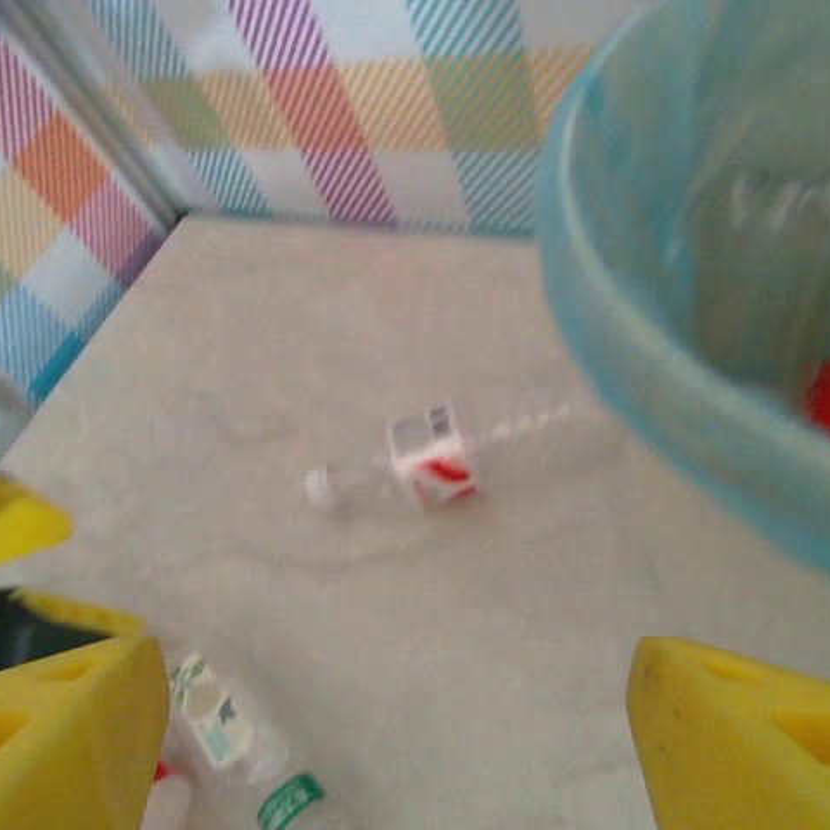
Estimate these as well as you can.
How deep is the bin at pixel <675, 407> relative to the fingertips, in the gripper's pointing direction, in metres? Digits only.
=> 0.078
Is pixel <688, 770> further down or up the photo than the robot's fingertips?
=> down
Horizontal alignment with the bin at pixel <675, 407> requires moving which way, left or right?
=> right
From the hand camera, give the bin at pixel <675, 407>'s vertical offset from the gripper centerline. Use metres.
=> up 0.003
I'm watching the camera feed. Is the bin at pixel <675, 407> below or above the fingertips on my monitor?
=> above
